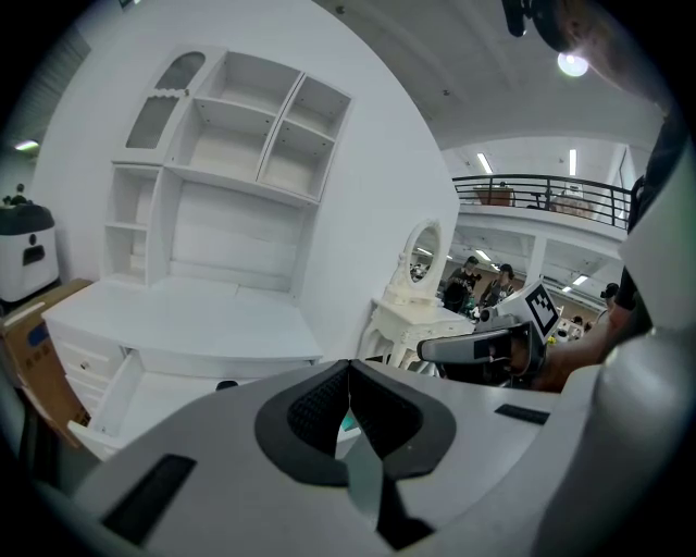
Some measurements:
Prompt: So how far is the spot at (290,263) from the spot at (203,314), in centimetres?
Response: 55.4 centimetres.

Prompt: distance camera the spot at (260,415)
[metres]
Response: 0.047 metres.

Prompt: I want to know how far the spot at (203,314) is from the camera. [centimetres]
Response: 47.8 centimetres.

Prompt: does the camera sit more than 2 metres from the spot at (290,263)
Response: No.

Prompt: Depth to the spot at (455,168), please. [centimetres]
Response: 413.7 centimetres.

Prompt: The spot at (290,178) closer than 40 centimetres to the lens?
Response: No.

